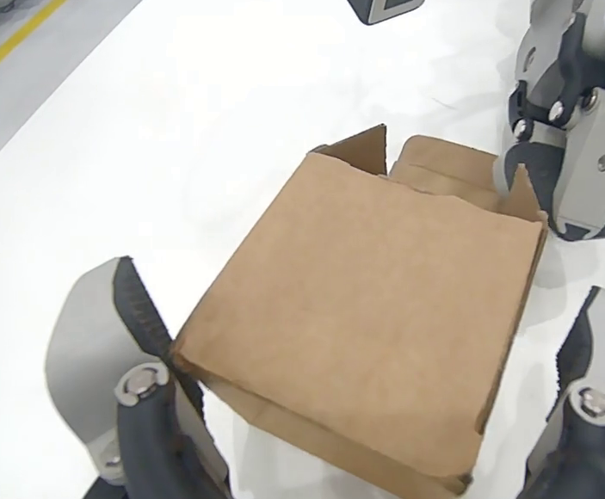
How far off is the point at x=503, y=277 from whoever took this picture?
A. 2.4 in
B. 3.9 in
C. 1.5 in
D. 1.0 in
B
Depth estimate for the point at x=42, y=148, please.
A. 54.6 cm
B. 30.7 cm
B
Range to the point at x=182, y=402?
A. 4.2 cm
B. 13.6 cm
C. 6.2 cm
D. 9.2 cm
D
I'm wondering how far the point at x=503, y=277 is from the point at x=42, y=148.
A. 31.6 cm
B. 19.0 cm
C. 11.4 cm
A
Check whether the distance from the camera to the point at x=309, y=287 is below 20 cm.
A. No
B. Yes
B
